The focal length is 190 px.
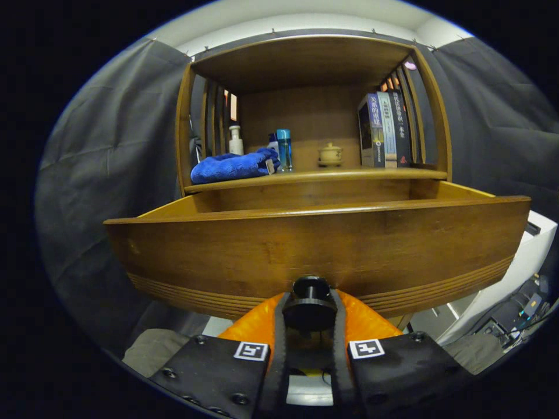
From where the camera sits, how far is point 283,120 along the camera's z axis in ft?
2.12

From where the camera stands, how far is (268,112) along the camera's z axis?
0.65 metres

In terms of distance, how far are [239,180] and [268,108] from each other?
0.46 meters

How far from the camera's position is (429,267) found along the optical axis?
12.6cm

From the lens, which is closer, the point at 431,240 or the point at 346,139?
the point at 431,240

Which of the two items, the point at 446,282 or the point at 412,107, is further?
the point at 412,107

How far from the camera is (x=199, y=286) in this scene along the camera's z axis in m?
0.18

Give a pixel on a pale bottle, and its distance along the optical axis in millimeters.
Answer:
[235,140], 586 millimeters

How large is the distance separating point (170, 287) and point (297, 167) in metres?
0.61

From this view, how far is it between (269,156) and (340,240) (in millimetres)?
379

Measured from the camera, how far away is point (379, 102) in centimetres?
39.3

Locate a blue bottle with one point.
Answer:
[283,148]

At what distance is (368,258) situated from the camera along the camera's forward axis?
0.439 ft

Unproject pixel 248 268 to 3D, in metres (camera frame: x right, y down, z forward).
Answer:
(-0.028, 0.058, 0.157)

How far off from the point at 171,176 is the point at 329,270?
1.12 metres

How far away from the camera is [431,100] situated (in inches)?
9.50

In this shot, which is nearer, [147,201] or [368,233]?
[368,233]

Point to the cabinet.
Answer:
(311, 64)

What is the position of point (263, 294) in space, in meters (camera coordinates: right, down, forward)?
(-0.018, 0.091, 0.163)

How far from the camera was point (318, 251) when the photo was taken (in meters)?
0.14
